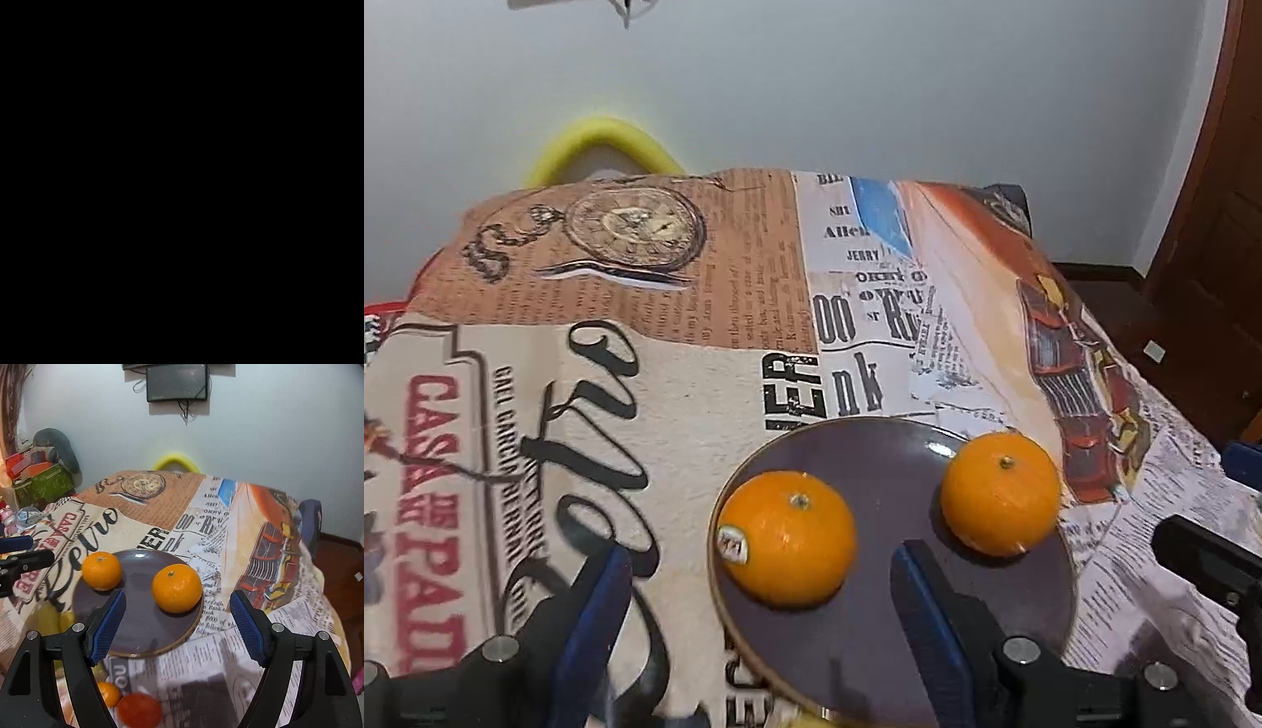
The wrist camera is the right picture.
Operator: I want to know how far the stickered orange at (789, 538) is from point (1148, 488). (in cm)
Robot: 27.4 cm
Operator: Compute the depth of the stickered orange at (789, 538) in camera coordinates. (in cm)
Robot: 19.8 cm
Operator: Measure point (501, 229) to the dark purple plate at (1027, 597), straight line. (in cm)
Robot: 47.2 cm
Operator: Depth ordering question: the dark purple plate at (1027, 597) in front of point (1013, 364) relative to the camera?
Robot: yes
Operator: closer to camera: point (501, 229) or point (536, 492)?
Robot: point (536, 492)
